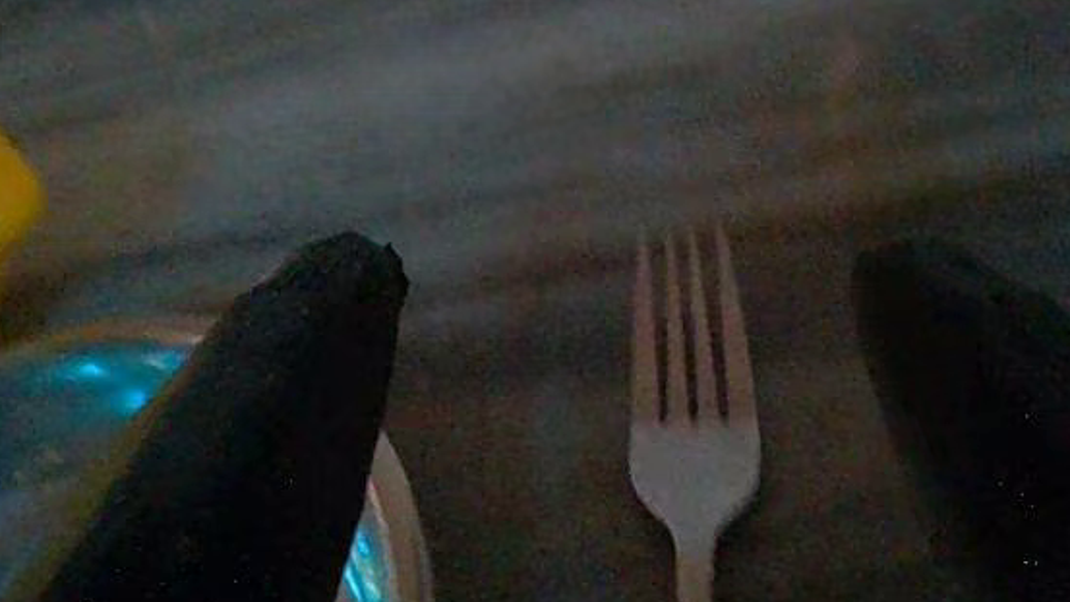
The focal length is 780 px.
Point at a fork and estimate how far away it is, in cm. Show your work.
Location: (693, 438)
Endpoints: (627, 463), (761, 463)
Span in the image = 761 - 627 = 134 px
Real span ≈ 2.2 cm
Distance from the camera = focal length · real span / span in the image = 780 · 2.2 / 134 = 12.8 cm
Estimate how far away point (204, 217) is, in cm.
20.9
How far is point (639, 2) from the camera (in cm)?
24.7
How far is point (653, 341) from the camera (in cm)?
14.7
